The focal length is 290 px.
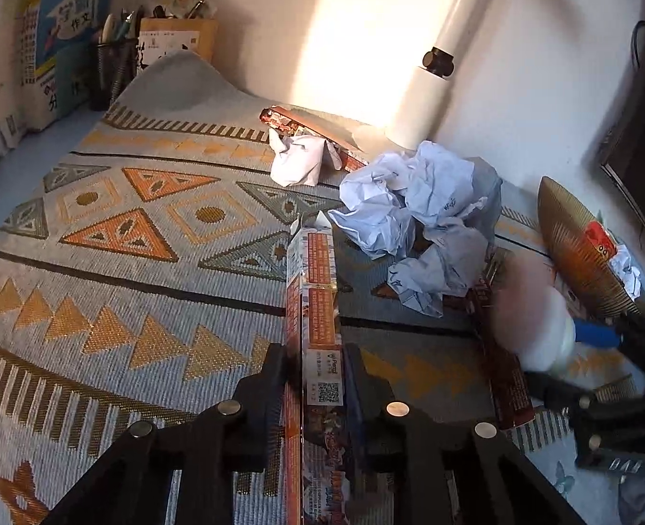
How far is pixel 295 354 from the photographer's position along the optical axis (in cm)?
11.3

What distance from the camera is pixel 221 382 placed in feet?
0.356

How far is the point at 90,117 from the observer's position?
9.29 inches

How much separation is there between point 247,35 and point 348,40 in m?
0.125

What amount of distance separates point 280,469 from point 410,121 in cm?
33.2

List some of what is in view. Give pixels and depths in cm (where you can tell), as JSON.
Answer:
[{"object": "pen holder", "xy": [113, 69], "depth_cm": 22.9}, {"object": "patterned mat", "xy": [125, 269], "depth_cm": 12.9}, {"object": "white wad", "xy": [296, 160], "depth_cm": 20.5}, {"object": "fluffy toy", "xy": [534, 312]}, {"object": "long flat printed carton", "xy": [320, 284], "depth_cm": 13.5}]

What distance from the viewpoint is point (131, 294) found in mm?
121

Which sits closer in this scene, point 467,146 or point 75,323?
point 75,323

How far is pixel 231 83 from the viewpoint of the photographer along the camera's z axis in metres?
0.324

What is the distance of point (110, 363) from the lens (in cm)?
9.6

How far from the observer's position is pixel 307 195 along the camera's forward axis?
21.5cm

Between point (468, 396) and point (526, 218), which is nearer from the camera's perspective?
point (468, 396)

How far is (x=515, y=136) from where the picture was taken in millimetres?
364

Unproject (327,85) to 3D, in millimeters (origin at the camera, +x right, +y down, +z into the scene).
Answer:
(8, -229, 332)

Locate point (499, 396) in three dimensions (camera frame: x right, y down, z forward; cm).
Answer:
(9.4, 6.8, 12.2)

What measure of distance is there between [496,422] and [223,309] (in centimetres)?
16.0

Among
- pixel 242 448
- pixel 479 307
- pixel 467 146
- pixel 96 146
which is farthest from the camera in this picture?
pixel 467 146

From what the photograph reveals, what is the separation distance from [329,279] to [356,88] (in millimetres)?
310
